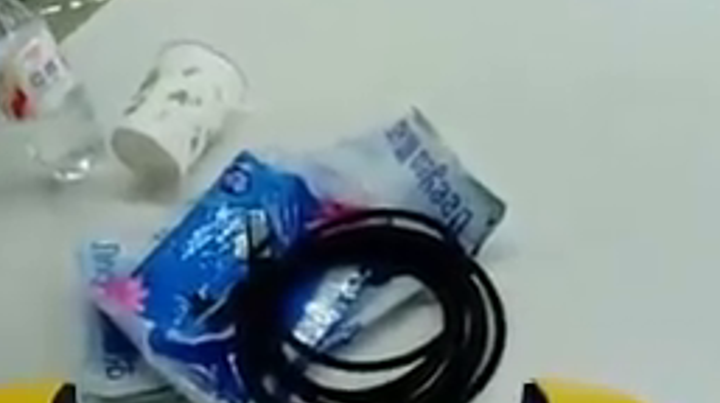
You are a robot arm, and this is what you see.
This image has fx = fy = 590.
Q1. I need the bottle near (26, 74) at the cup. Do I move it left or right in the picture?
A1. right

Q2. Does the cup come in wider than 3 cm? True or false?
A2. true

